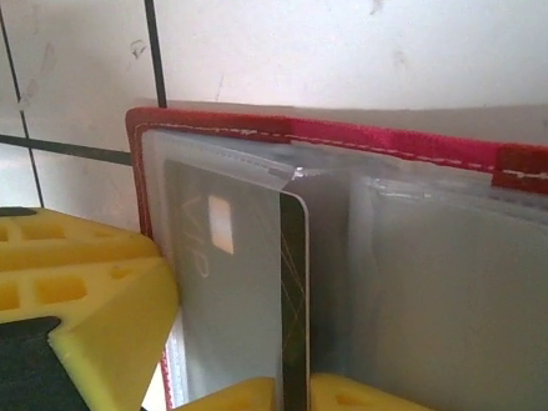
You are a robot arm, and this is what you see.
Prompt: hey which is further back, point (130, 43) or point (522, 252)
Response: point (130, 43)

Prompt: Could you check if point (396, 292) is closer to the camera than 4 centimeters?
Response: nope

Prompt: Let me know whether point (447, 1) is farther from the camera than 10 centimeters.
Response: nope

Prompt: Measure point (191, 49) to point (234, 334), straight line. (in cm)
Response: 6.6

